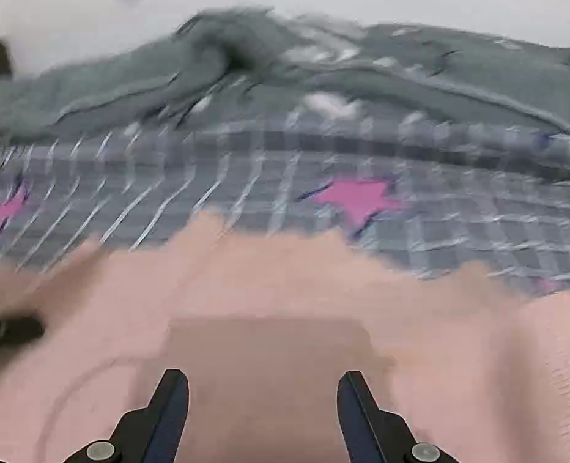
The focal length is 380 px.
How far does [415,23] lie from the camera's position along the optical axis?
67.4cm

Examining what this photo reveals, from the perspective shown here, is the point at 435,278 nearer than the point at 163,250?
Yes

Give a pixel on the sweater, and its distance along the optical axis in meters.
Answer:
(268, 296), 0.253 meters

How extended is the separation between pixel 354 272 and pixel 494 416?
14.8cm

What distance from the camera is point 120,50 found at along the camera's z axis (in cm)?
84.9

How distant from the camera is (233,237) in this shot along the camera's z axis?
0.323m

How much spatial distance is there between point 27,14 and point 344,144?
1079mm

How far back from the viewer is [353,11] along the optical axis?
2.289 ft

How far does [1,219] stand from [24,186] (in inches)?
3.48

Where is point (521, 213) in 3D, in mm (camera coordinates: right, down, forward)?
(248, -27, 340)

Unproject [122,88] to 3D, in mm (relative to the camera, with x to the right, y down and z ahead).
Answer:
(-234, -219, 495)

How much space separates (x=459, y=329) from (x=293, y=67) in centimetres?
38.2

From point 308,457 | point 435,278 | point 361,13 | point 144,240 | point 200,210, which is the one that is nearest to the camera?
point 308,457

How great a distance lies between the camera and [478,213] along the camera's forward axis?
0.344 metres

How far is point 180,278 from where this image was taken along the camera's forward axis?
0.275m

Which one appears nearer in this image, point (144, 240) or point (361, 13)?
point (144, 240)

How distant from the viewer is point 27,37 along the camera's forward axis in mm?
850

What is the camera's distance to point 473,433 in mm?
150
